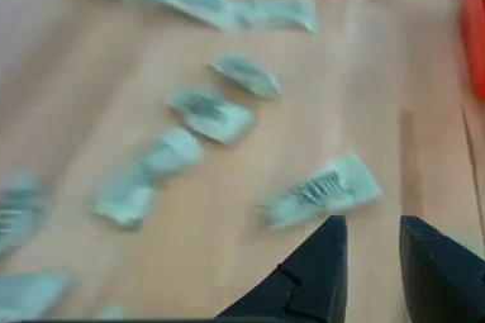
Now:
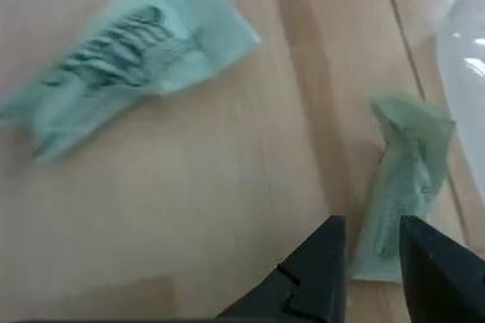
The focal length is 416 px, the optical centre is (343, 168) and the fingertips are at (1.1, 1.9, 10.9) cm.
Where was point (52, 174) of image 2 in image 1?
[272, 237]
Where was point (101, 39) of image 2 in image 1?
[309, 182]
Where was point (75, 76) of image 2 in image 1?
[295, 196]
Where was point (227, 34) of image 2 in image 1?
[365, 188]
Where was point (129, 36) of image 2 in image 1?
[321, 183]
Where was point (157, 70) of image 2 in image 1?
[329, 200]
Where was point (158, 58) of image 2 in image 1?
[331, 195]
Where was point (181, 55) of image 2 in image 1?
[341, 195]
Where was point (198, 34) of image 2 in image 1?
[351, 187]
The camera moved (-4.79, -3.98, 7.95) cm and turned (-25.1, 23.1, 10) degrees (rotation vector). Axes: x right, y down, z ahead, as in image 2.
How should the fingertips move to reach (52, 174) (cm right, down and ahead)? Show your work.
Same point in image 1: (272, 237)
Lens distortion: small
Without the rotation = (272, 237) rotated by (25.1, -23.1, -10) degrees = (69, 76)
Disparity in y = 76 - 174 = -98 px
Pixels from centre = 76 - 168 = -92 px
Depth = (focal length * move down - pixels from centre * move ahead) / disparity = (416 * (-3.98) - (-92) * 7.95) / (-98) = (-1655.68 - (-731.4)) / (-98) = -924.28 / (-98) = 9.4 cm
Right of the camera = (x - centre x) * depth / focal length = (52 - 343) * 9.4 / 416 = -6.6 cm
Down from the camera = (y - centre y) * depth / focal length = (174 - 168) * 9.4 / 416 = 0.1 cm
Offset = (right, down, depth) - fingertips = (-6.6, 0.1, 9.4) - (1.1, 1.9, 10.9) = (-7.7, -1.8, -1.5) cm
Between the fingers? no
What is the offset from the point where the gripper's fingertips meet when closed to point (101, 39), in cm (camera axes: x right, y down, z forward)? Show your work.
Same point in image 1: (309, 182)
Lens distortion: small
Without the rotation = (309, 182) rotated by (25.1, -23.1, -10) degrees = (95, 2)
Disparity in y = 2 - 39 = -37 px
Pixels from centre = 2 - 168 = -166 px
Depth = (focal length * move down - pixels from centre * move ahead) / disparity = (416 * (-3.98) - (-166) * 7.95) / (-37) = (-1655.68 - (-1319.7)) / (-37) = -335.98 / (-37) = 9.1 cm
Right of the camera = (x - centre x) * depth / focal length = (101 - 343) * 9.1 / 416 = -5.3 cm
Down from the camera = (y - centre y) * depth / focal length = (39 - 168) * 9.1 / 416 = -2.8 cm
Offset = (right, down, depth) - fingertips = (-5.3, -2.8, 9.1) - (1.1, 1.9, 10.9) = (-6.4, -4.7, -1.8) cm
Between the fingers? no
